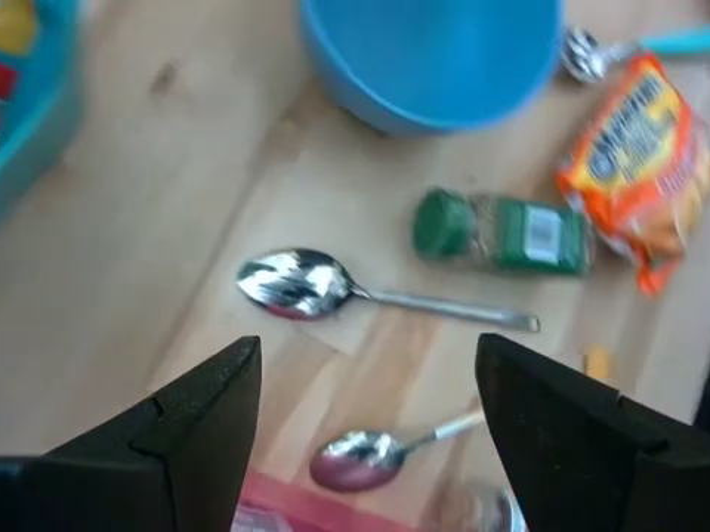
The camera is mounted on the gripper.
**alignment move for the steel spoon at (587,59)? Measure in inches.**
6.9 right / 3.2 up

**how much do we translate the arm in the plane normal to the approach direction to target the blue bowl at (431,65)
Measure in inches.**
2.1 right / 2.9 up

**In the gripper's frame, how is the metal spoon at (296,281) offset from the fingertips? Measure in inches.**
1.1 left / 1.7 down / 6.3 forward

